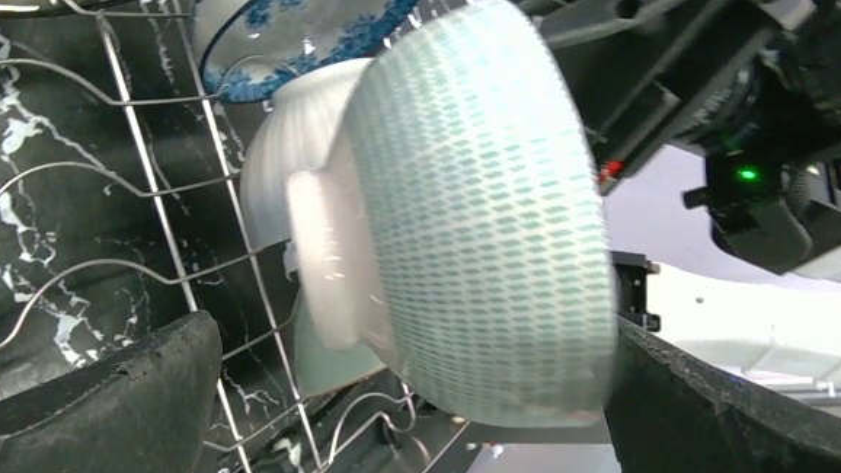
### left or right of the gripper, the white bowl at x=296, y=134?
Left.

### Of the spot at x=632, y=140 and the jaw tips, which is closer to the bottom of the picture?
The jaw tips.

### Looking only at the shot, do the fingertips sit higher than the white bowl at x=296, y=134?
No.

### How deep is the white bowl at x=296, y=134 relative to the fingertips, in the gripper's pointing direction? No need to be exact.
0.12 m.

